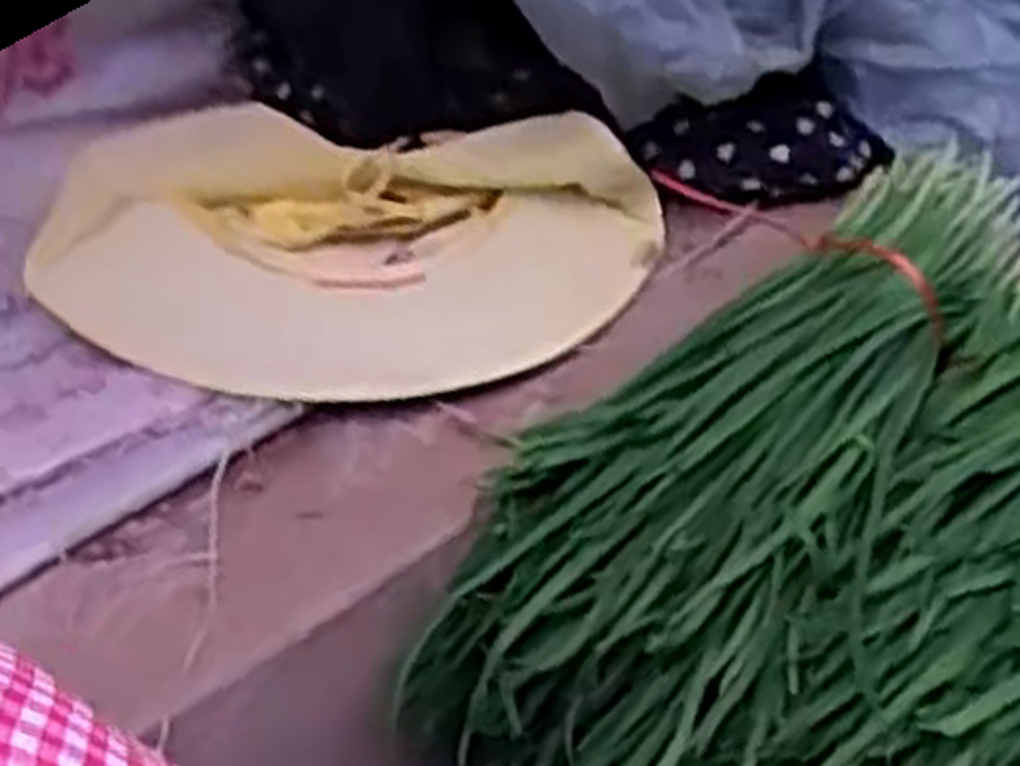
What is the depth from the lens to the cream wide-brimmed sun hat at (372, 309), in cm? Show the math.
Edge pixels: (32, 245), (656, 261)
Real size parallel to the image plane ≈ 36.2 cm
Size in the image = √((656 - 32)² + (261 - 245)²) = 624 px
Focal length ≈ 1440 px
Distance = focal length × real size / size in the image = 1440 × 36.2 / 624 = 83.5 cm
